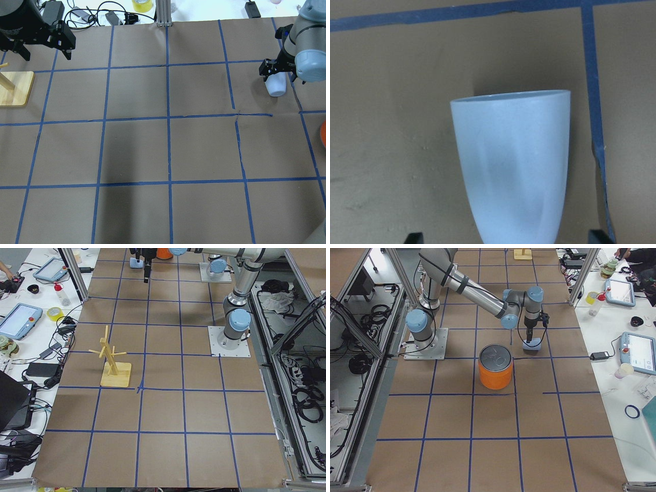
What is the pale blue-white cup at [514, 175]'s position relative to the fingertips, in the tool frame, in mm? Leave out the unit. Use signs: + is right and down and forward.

[7, -35, 10]

